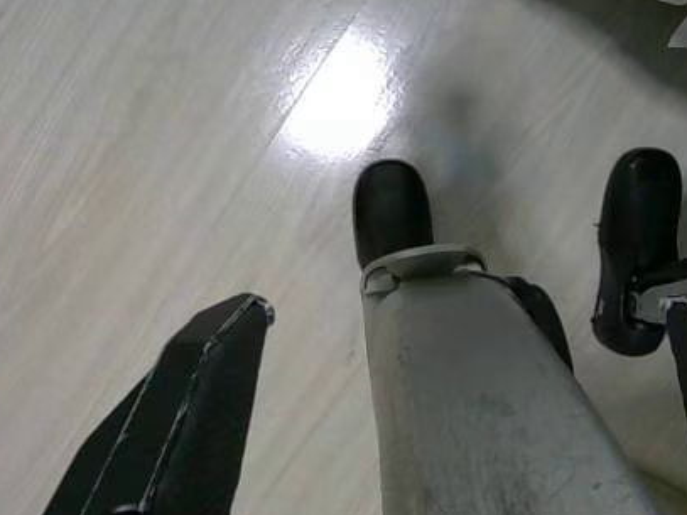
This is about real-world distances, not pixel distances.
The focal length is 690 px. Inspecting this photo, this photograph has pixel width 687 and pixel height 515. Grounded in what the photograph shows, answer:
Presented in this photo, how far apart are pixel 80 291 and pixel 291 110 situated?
259 mm

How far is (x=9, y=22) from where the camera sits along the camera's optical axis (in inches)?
24.97

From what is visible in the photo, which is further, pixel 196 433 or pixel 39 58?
pixel 39 58

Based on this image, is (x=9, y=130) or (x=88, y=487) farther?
(x=9, y=130)

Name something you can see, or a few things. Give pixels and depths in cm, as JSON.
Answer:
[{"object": "wooden floor", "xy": [76, 49], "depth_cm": 63.8}]

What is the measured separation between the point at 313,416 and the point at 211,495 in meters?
0.607

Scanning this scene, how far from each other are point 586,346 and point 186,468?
2.087 ft

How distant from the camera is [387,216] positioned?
1.961 feet

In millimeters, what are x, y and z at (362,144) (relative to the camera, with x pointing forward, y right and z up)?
(631, 17, 105)

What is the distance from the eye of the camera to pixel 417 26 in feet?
1.981

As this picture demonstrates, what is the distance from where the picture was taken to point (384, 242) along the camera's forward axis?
1.951 feet

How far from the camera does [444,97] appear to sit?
61.9cm

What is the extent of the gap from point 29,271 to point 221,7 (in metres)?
0.300

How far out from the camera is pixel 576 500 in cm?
14.4

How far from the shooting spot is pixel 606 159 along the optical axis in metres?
0.621

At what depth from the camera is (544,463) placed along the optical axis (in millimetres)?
155

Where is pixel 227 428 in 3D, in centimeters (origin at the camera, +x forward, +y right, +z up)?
(9.7, -1.5, -2.3)
